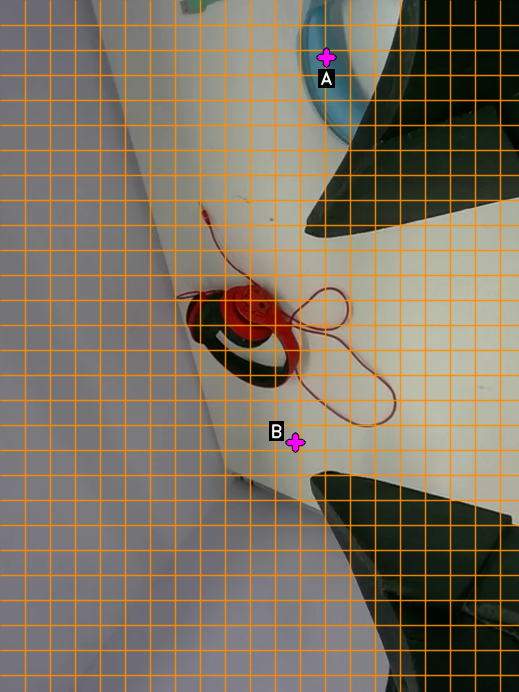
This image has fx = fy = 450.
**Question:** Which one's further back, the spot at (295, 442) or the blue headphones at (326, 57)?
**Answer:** The spot at (295, 442).

